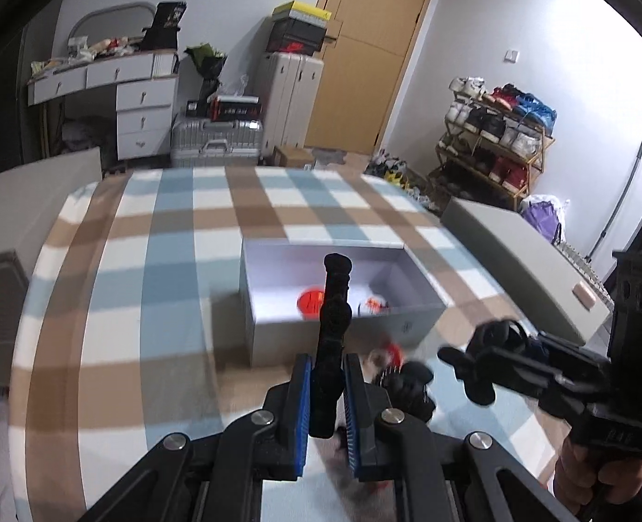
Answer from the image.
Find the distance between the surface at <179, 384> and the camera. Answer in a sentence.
From the lens, the surface at <179, 384> is about 19.4 cm away.
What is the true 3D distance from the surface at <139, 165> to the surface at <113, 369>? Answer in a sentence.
Measured point to point, the surface at <139, 165> and the surface at <113, 369> are 167.3 cm apart.
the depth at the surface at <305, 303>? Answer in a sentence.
The camera is separated from the surface at <305, 303> by 29.3 cm.
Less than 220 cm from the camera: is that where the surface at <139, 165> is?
Yep.
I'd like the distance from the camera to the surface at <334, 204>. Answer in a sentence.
The depth of the surface at <334, 204> is 51.1 cm.
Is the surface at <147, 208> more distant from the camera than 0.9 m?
Nope.
